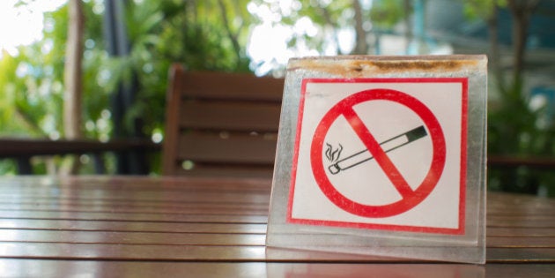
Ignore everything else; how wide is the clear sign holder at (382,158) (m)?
0.132

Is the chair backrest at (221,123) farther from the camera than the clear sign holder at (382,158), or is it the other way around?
chair backrest

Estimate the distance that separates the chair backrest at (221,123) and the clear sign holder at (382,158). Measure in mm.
1043

